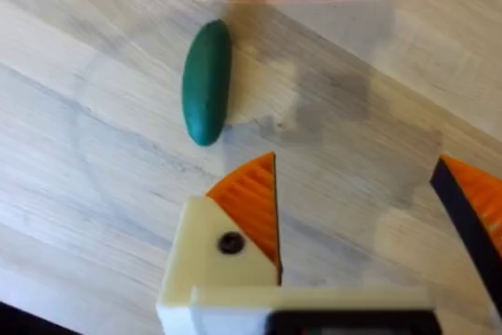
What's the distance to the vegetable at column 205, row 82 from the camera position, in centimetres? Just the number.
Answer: 25.3
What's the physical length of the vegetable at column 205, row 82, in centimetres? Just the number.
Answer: 9.2
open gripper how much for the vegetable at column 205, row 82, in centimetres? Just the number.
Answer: 3.7
